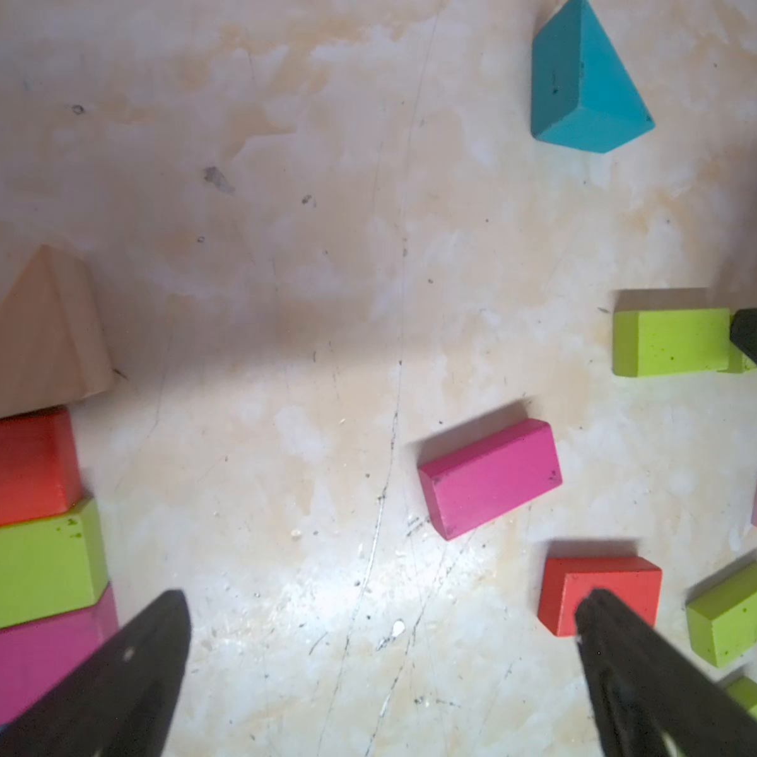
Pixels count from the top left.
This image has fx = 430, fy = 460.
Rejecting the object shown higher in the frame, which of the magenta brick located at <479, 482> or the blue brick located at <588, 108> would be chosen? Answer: the magenta brick
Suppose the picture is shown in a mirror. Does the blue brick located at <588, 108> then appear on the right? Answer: no
